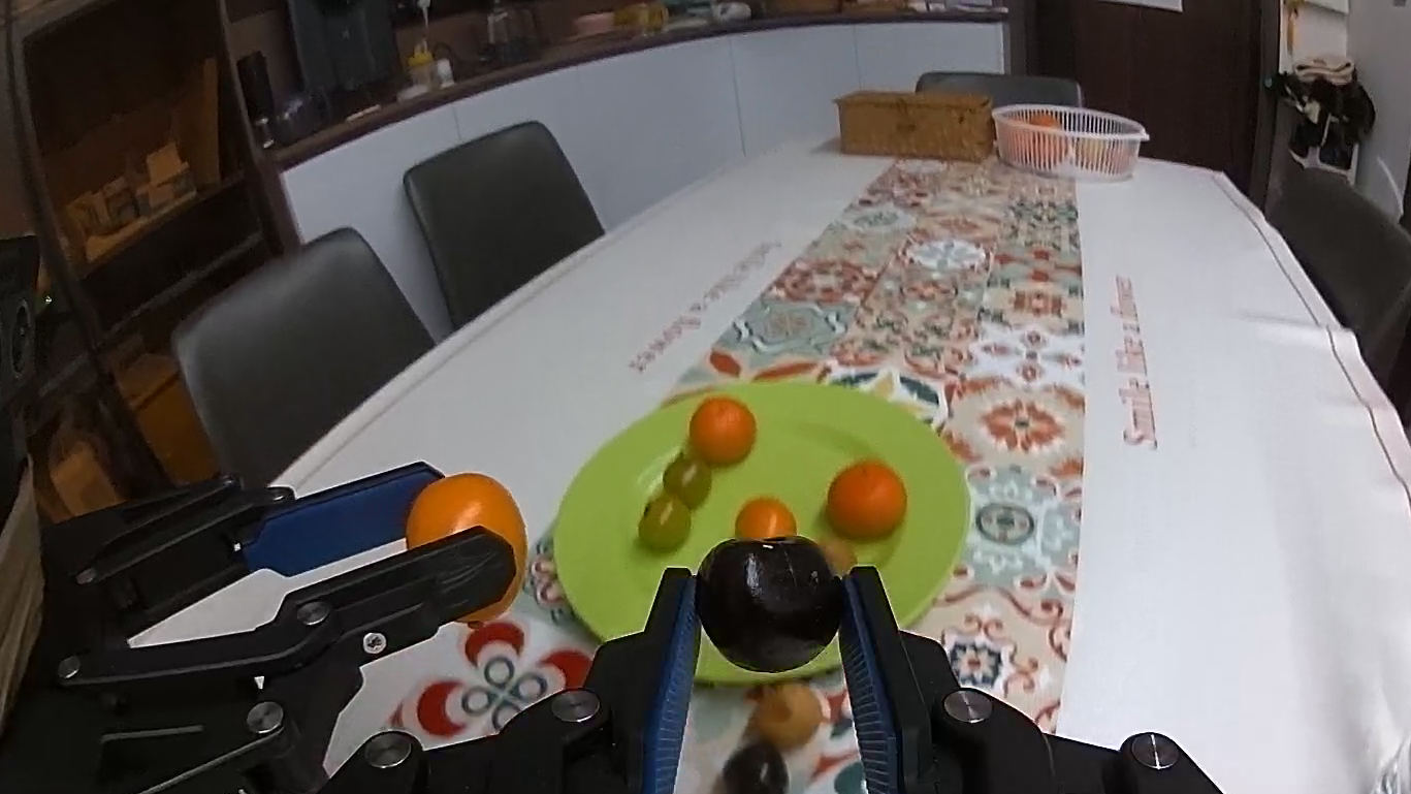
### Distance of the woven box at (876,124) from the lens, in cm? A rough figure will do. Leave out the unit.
98

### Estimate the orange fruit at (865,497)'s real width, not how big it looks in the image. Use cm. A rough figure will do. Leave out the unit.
4

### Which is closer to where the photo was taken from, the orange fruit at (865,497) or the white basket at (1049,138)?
orange fruit

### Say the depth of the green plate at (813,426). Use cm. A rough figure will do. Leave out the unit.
39

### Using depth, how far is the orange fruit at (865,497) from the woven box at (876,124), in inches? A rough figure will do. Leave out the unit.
34

